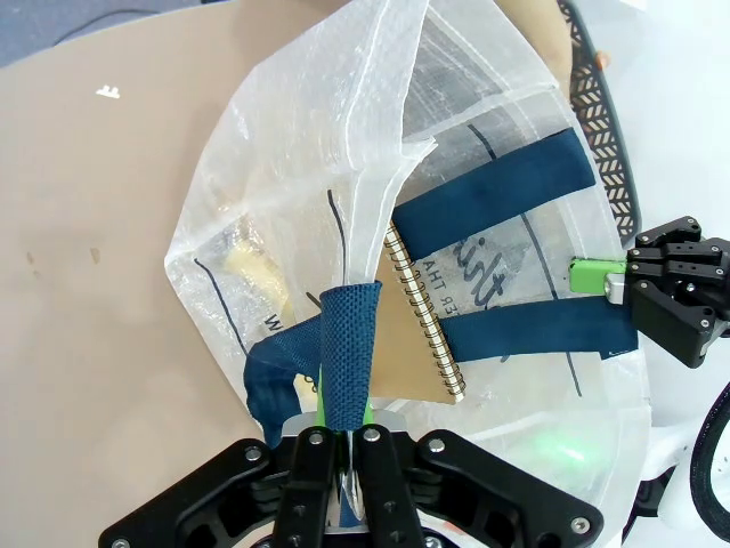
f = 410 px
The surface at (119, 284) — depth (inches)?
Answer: 11 inches from the camera.
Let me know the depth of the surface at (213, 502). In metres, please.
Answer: Somewhere near 0.09 metres.
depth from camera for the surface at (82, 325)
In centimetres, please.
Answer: Looks like 28 centimetres.
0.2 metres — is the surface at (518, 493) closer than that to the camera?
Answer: Yes
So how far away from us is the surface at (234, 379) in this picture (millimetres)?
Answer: The camera is 327 millimetres from the surface at (234, 379).
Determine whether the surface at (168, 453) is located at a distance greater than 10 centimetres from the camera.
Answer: Yes
